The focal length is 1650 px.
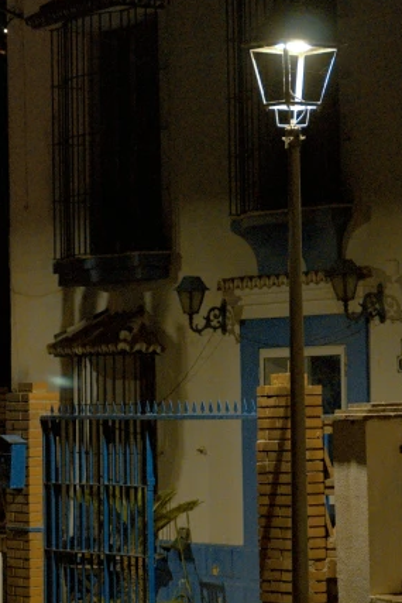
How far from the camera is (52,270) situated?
19.0 meters

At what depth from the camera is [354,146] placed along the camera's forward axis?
51.2 feet

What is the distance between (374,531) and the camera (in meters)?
10.3

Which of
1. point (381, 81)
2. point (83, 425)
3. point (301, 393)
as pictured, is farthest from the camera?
point (381, 81)

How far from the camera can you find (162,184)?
17.8 m

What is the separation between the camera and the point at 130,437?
41.7ft

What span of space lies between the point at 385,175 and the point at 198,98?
2802mm

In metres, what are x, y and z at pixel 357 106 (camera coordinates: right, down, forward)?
(1.48, -1.84, 15.57)

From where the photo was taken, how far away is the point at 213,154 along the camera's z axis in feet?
56.1

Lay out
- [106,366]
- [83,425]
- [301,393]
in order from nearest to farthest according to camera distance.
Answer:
[301,393] < [83,425] < [106,366]

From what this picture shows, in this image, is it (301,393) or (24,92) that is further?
(24,92)

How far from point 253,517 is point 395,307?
2765 mm

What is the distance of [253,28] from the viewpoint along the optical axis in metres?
16.4

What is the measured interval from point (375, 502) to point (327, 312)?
5.89m

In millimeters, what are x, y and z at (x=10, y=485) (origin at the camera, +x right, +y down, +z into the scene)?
(-1453, 1396, 12685)

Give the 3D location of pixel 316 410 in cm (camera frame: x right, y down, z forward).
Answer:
(75, 70, 1075)

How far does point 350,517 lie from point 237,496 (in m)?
6.59

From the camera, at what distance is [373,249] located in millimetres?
15505

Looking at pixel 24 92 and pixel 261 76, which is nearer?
pixel 261 76

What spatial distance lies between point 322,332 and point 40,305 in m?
4.48

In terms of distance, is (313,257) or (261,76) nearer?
(261,76)

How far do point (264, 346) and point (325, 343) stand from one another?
90cm

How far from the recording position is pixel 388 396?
15413 millimetres
